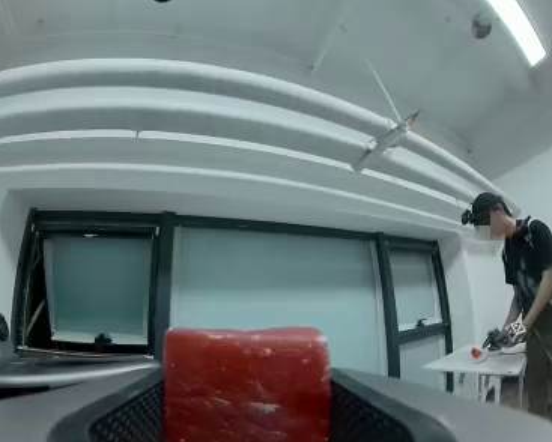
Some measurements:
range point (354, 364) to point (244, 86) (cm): 185
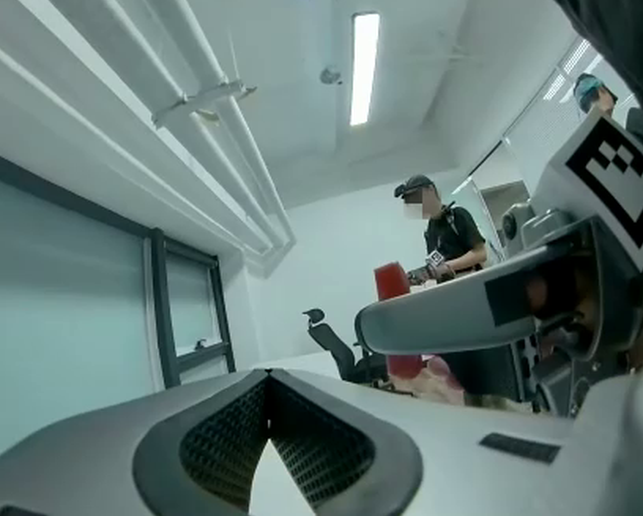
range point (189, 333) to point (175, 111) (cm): 151
